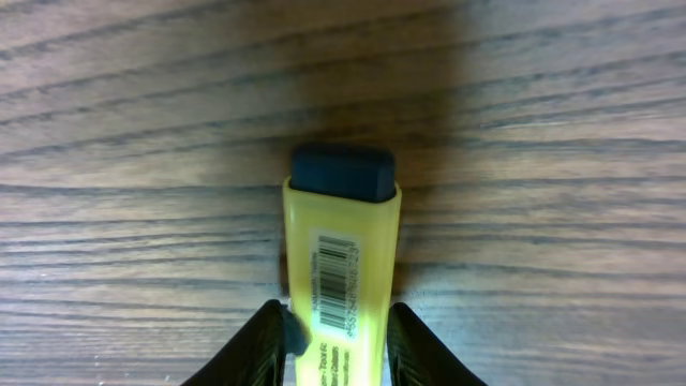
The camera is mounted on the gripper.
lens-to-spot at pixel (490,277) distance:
95 millimetres
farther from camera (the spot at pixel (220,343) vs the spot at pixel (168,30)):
the spot at pixel (220,343)
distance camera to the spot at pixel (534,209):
85 millimetres
